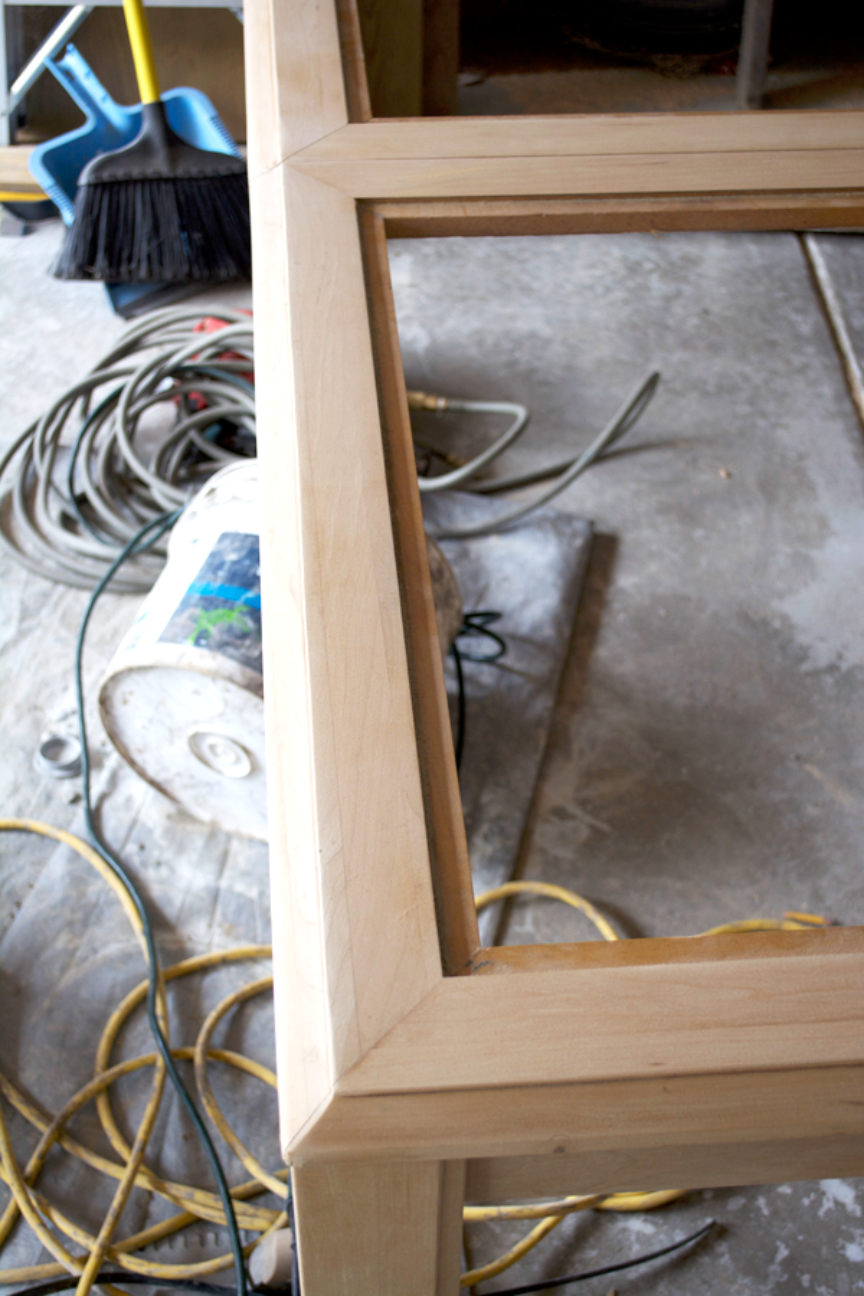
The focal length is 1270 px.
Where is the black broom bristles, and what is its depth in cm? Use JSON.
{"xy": [159, 212], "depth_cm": 186.2}
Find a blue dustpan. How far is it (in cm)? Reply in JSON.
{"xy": [107, 138], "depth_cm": 198.1}
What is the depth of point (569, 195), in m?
1.044
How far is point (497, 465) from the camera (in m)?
1.726
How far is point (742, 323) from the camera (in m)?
1.939
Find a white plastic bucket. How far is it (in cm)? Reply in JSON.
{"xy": [212, 661], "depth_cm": 115.4}
